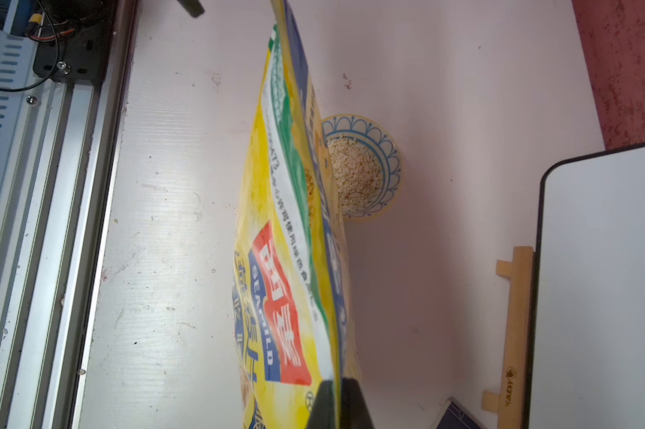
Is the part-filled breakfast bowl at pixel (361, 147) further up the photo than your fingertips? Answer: Yes.
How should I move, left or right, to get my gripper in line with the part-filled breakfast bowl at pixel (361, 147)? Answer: The part-filled breakfast bowl at pixel (361, 147)? right.
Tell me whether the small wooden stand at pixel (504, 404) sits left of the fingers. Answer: no
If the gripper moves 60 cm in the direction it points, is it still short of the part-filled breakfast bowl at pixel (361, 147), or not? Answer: no
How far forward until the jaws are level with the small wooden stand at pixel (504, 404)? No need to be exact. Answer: The small wooden stand at pixel (504, 404): 14 cm.
